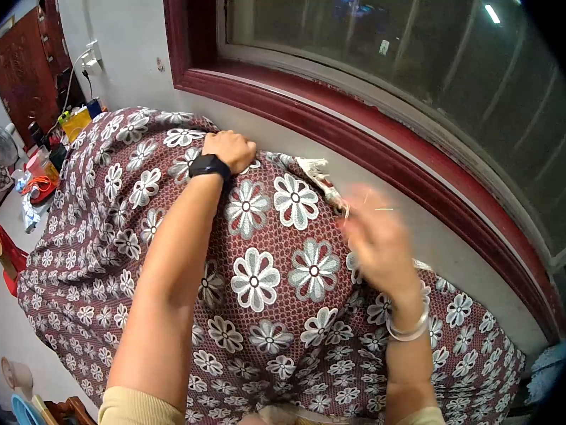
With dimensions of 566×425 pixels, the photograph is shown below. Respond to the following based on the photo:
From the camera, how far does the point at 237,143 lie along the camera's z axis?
1.182ft

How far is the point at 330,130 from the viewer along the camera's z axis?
11.92 inches

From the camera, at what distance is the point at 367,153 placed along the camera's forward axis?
0.294 metres

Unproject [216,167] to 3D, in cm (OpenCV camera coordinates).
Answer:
(-9.7, -6.7, 30.8)

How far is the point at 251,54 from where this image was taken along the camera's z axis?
35.5 centimetres

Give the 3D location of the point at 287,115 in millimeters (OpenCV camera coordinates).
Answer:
(9, -154, 322)

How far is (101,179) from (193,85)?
0.321m

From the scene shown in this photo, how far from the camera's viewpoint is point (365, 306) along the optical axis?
36.0 cm

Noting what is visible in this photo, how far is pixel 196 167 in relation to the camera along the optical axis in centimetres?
30.0

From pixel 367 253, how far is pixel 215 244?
0.216m

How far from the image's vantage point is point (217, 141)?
0.363 metres

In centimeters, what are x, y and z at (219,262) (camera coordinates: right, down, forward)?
(-9.6, 7.5, 31.3)

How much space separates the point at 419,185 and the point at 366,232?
0.447 ft

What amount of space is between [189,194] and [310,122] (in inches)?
7.99

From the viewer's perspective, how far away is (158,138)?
382 millimetres

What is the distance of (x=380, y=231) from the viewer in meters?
0.220
